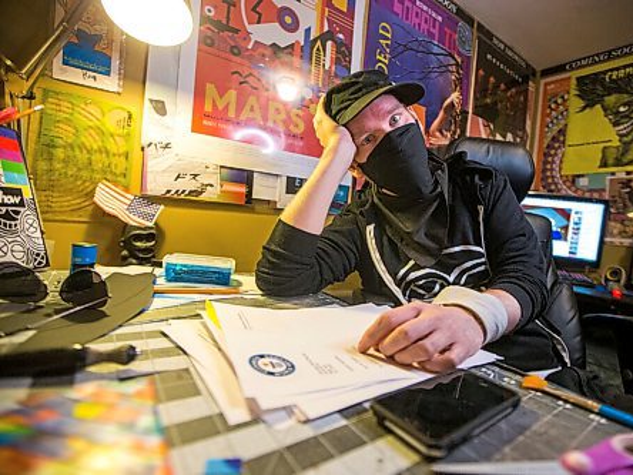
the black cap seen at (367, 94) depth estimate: 31.3 inches
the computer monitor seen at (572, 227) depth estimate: 66.3 inches
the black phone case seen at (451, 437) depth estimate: 13.7 inches
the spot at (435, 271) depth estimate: 32.0 inches
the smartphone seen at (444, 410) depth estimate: 15.4 inches
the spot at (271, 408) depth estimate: 14.8 inches
